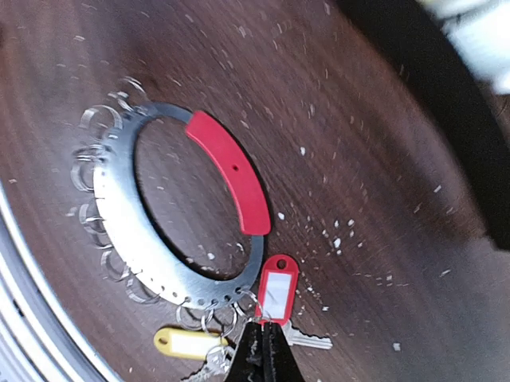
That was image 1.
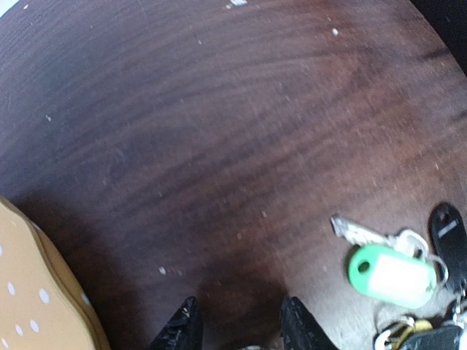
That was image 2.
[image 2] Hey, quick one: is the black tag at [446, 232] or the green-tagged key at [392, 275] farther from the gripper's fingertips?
the black tag
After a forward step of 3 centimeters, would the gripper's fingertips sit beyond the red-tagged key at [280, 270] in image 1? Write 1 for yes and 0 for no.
0
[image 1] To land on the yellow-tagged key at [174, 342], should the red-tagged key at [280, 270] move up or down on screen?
down
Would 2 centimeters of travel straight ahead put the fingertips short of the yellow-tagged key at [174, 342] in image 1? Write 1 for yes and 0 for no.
1
